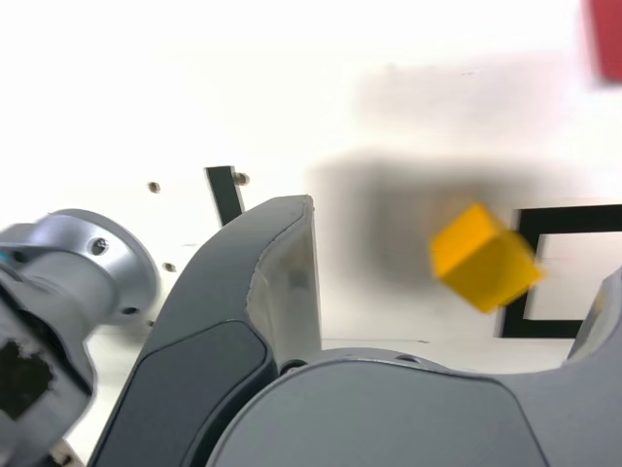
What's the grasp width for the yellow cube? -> 5.6 cm.
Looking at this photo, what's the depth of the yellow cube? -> 20.1 cm.
